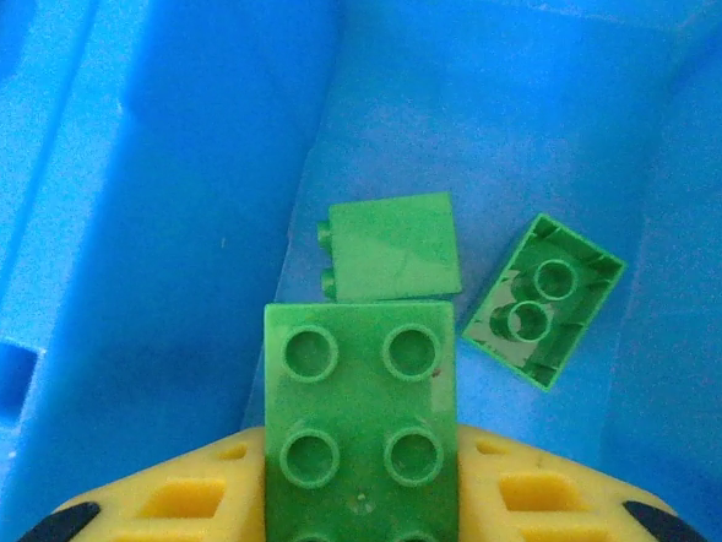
Taking point (316,483) as the reference, point (569,343) is farther away by 7 centimeters.
Taking point (362,401) as the reference, point (573,315) is farther away by 8 centimeters.
Taking point (156,38) as the reference, point (363,91) is farther away by 11 centimeters.
Point (340,310) lies at roughly 8 centimeters from the camera.
